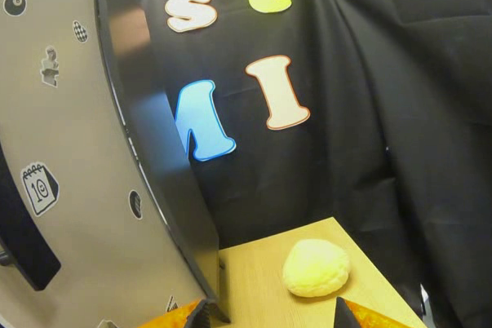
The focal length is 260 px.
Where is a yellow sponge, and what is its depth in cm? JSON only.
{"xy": [316, 268], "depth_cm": 55.7}
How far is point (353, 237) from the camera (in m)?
0.991
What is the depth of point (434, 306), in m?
0.784
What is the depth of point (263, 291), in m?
0.658
